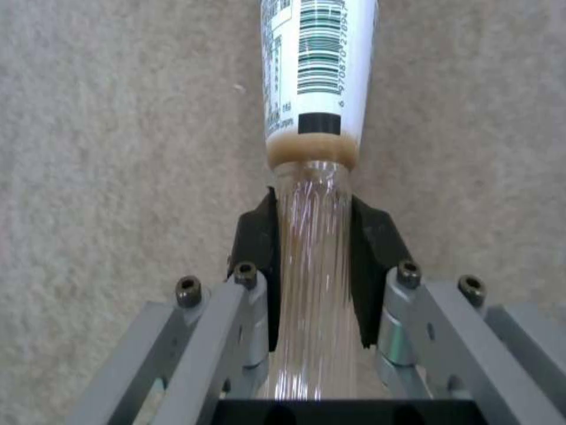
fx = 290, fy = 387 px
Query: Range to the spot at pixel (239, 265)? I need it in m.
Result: Estimated at 0.084 m.
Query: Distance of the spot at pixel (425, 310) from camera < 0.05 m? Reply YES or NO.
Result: NO
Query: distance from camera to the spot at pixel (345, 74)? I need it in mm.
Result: 109 mm, roughly.
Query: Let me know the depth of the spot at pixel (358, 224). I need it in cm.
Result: It's 10.7 cm away.
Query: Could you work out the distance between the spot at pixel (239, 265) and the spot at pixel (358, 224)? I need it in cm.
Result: Somewhere around 4.7 cm.
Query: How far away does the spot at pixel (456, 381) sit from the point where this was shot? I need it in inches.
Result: That's 2.5 in.
